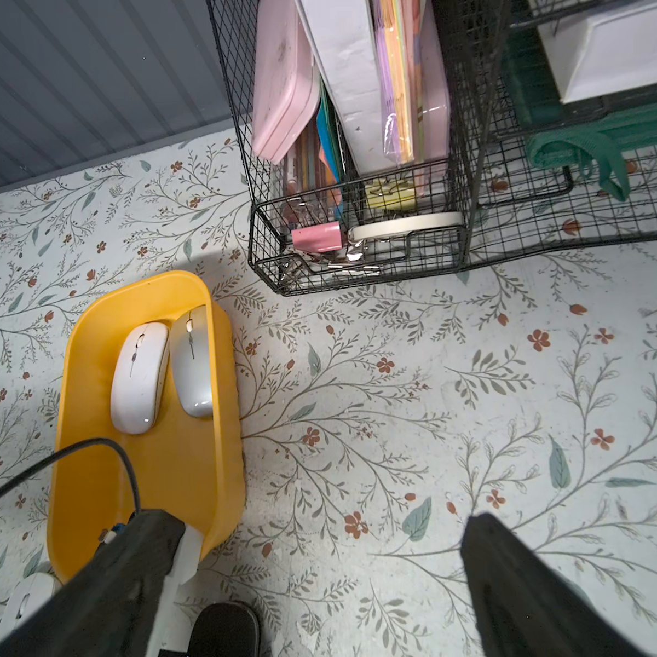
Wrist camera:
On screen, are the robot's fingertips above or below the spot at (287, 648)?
Above
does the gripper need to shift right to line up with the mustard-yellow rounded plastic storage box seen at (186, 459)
No
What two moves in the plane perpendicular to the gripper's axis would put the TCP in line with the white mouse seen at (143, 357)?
0.184 metres to the left and 0.114 metres down
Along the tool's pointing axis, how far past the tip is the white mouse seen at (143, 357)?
0.262 metres
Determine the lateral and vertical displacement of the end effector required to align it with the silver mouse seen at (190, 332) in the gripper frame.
0.134 metres to the left and 0.089 metres down
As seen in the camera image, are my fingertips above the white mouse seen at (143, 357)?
No
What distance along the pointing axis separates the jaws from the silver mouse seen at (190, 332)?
0.269 metres
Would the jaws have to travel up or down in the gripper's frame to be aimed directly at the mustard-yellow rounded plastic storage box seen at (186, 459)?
Down
